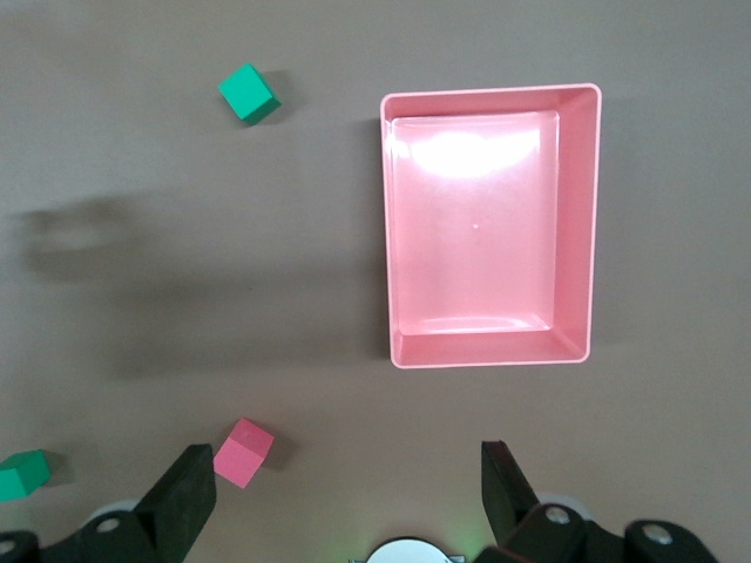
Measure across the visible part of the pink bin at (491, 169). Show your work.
True span ≈ 32.6 cm
Edge pixels: (490, 90), (499, 364)
Span in the image = √((499 - 490)² + (364 - 90)²) = 274 px
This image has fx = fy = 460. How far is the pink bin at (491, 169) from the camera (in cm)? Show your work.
Distance from the camera = focal length · true span / span in the image = 460 · 32.6 / 274 = 54.7 cm
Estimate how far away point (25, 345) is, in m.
0.69
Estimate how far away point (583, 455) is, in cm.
68.5
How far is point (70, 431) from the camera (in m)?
0.71
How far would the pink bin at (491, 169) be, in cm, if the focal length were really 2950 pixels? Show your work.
Distance from the camera = focal length · true span / span in the image = 2950 · 32.6 / 274 = 351.0 cm
